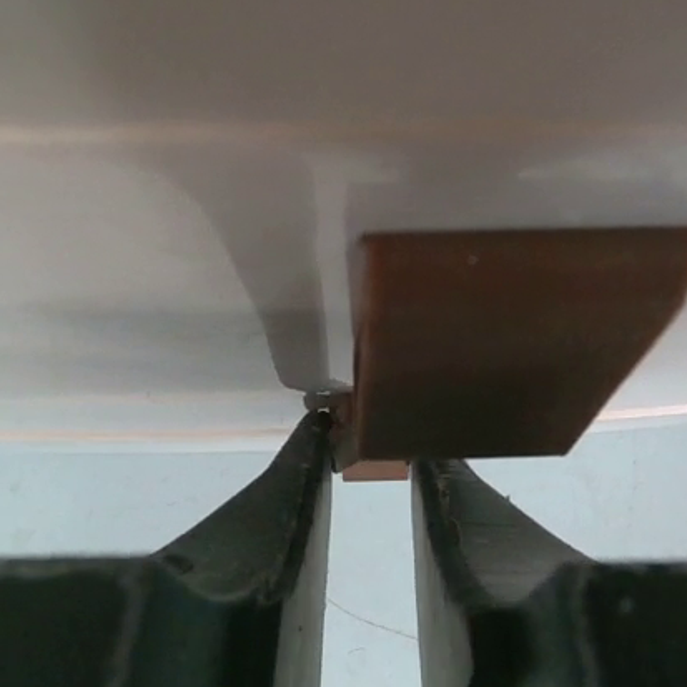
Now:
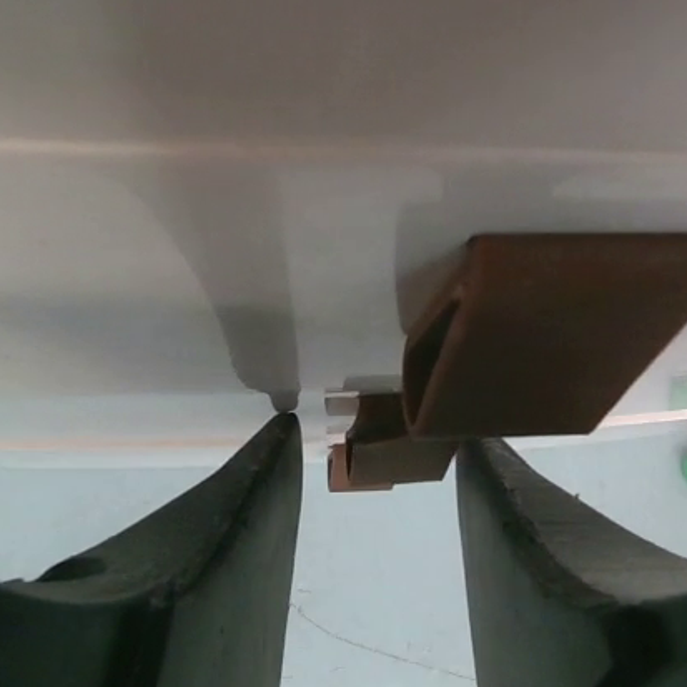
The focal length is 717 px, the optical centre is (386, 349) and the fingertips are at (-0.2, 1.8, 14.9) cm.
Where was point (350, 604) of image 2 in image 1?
[370, 585]
